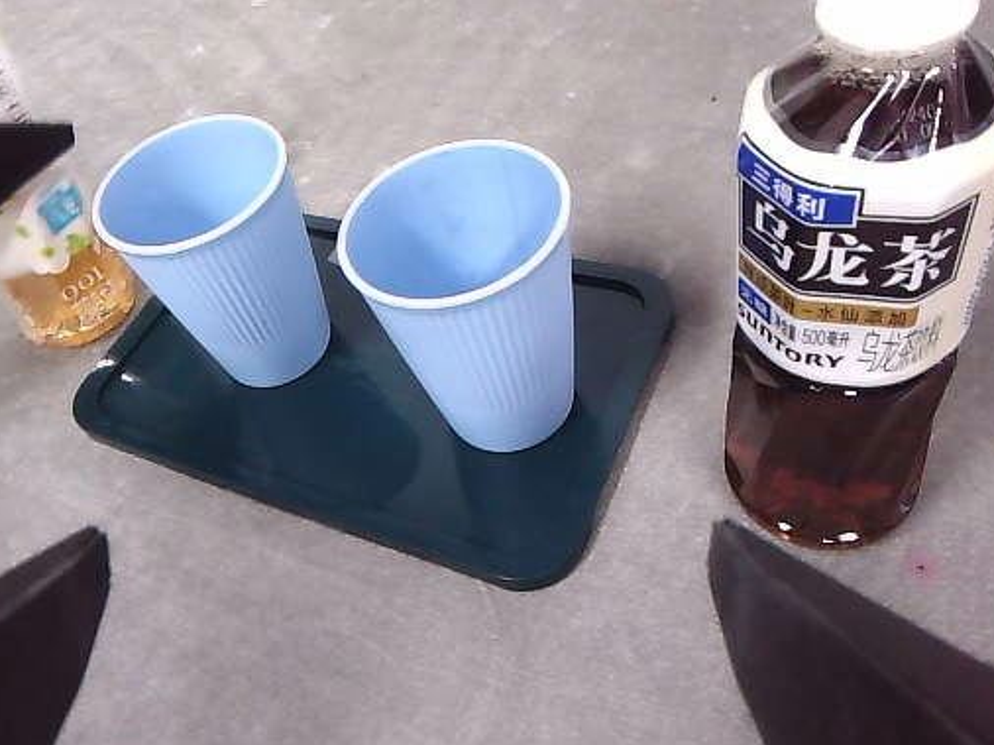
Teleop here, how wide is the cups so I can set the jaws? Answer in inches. ~2.8 inches
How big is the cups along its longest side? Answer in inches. ~4.6 inches
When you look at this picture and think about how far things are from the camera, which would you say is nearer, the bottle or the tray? The tray
